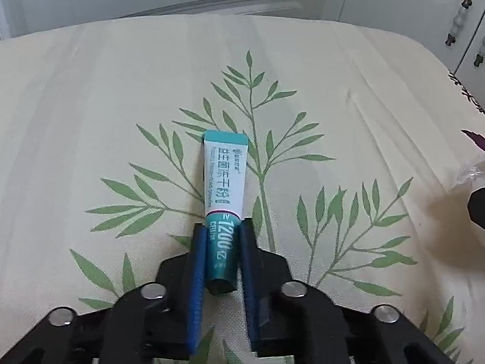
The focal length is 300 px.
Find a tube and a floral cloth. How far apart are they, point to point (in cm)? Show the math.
Tube: pixel (224, 149), depth ≈ 15.5 cm
Floral cloth: pixel (46, 179), depth ≈ 14.2 cm
Difference across the image ≈ 9.6 cm
Depth difference = 15.5 - 14.2 = 1.3 cm
Straight-line distance = sqrt(difference across the image^2 + depth difference^2) = sqrt(9.6^2 + 1.3^2) = 9.7 cm
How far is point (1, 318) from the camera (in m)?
0.092
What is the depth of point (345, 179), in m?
0.156
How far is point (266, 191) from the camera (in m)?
0.148
